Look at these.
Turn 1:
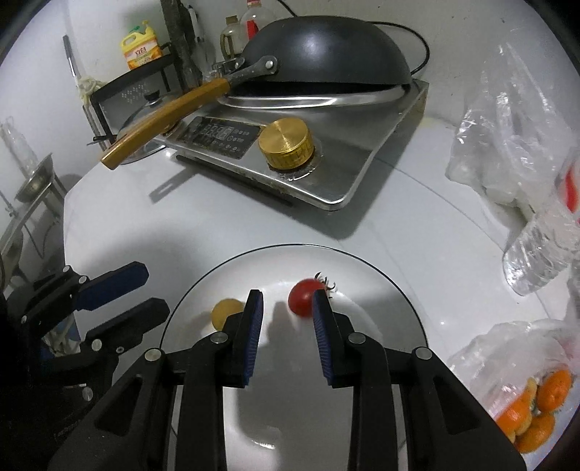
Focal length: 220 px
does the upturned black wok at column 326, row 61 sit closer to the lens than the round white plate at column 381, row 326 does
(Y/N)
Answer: N
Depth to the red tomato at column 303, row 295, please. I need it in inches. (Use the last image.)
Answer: 5.7 in
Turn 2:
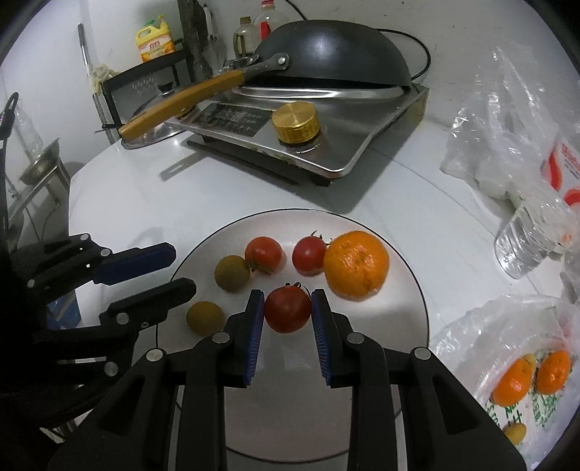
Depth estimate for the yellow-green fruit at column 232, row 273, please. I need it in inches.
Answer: 6.0 in
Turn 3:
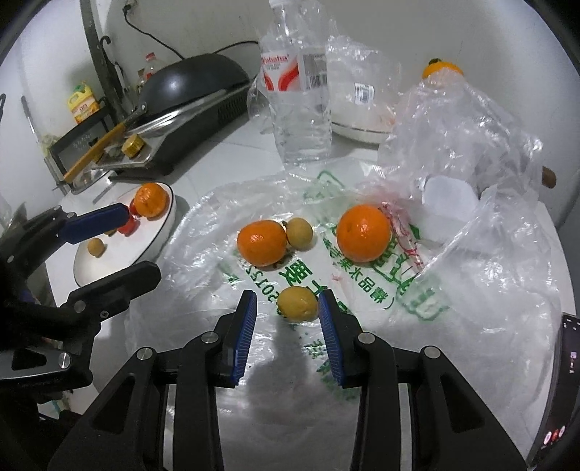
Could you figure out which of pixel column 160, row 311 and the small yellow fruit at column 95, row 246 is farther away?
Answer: the small yellow fruit at column 95, row 246
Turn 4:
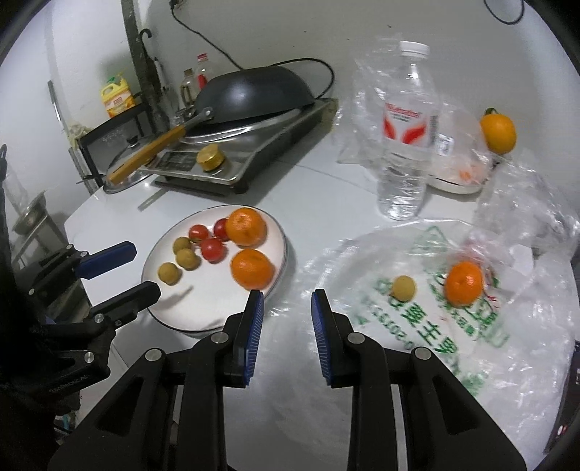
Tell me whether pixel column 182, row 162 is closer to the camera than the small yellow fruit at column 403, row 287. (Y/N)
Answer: N
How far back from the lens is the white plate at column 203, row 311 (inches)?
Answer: 8.4 in
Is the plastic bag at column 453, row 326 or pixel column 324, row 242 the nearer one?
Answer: the plastic bag at column 453, row 326
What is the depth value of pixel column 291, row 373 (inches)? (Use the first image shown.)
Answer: 5.2 in
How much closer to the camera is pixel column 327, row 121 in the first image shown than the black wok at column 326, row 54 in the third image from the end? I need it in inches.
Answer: 1.5 in
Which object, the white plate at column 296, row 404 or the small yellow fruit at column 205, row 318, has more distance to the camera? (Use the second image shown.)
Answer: the small yellow fruit
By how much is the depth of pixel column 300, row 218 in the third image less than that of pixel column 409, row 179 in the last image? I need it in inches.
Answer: 1.5 in
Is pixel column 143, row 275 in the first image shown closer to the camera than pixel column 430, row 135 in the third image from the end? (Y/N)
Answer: Y
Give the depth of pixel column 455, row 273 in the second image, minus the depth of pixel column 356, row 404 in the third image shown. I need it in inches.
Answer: 2.2 in
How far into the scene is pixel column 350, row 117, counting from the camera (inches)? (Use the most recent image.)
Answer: 12.9 in
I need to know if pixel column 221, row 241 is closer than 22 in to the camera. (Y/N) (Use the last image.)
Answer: Y
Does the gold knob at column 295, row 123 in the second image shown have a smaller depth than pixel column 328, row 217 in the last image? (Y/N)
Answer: Y
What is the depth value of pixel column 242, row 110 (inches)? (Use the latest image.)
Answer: 14.8 in
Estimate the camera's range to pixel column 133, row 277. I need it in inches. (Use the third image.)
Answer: 3.6 in
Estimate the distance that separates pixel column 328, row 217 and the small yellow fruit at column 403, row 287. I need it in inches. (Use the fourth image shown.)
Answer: 5.6 in
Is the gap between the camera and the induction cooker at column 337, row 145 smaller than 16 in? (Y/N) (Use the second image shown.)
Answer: Y
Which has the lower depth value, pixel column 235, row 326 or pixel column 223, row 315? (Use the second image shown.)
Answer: pixel column 235, row 326
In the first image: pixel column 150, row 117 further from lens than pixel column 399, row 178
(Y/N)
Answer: N
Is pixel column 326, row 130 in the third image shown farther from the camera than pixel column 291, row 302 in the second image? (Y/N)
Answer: Y
